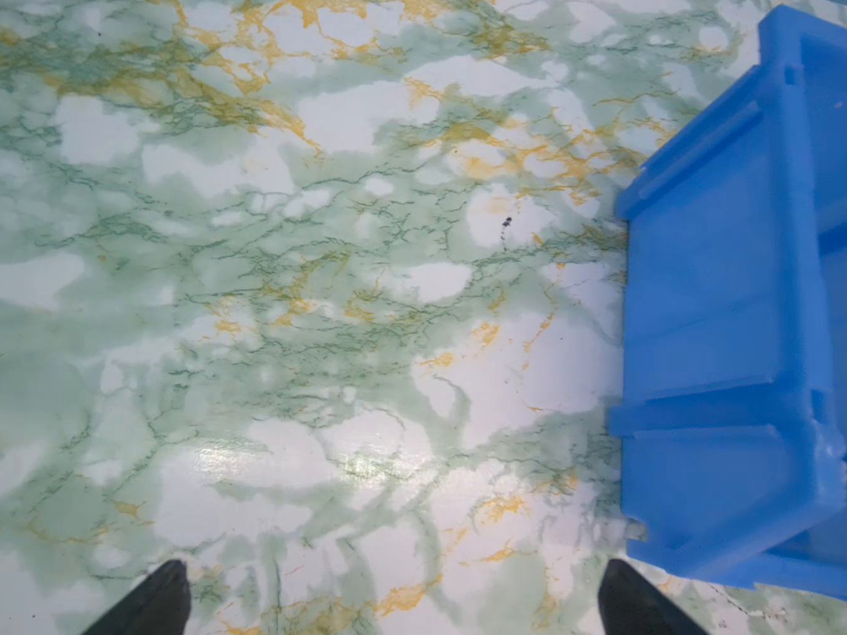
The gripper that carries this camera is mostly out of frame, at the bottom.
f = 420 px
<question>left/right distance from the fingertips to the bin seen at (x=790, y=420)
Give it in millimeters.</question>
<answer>145 mm to the right</answer>
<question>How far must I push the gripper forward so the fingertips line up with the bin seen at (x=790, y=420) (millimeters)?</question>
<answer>Approx. 60 mm</answer>
